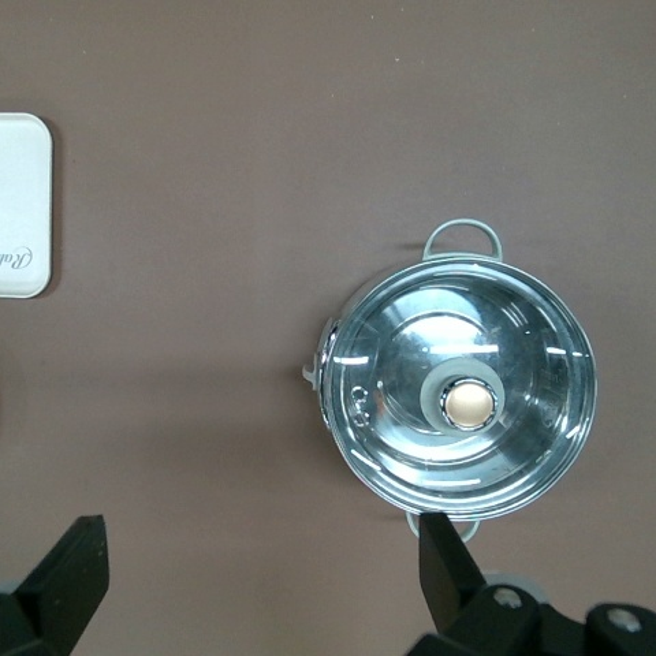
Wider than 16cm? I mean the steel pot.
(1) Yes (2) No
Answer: 1
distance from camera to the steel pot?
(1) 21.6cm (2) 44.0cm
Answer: 2
